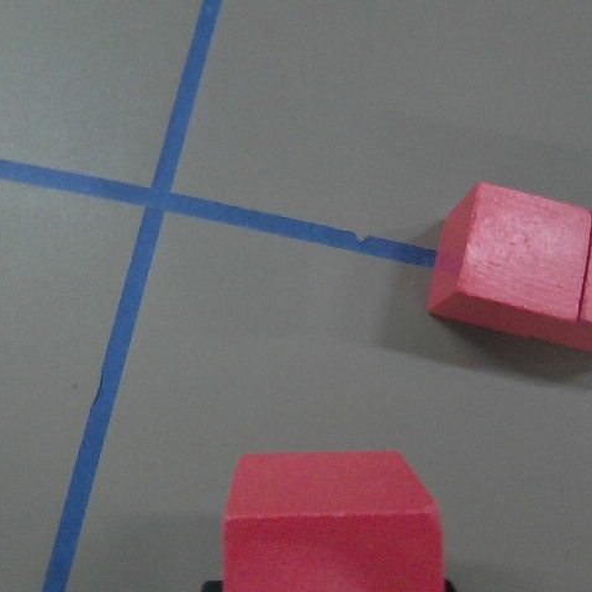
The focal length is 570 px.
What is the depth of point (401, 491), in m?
0.141
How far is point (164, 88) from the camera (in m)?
0.296
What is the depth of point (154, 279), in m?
0.277
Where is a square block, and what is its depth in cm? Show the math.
Location: (513, 253)
Opposite edges: (441, 245), (584, 277)
Span in pixels = sqrt((584 - 441)**2 + (277 - 245)**2) = 147 px
Actual span ~ 6.2 cm
Distance = focal length * actual span / span in pixels = 570 * 6.2 / 147 = 24.0 cm
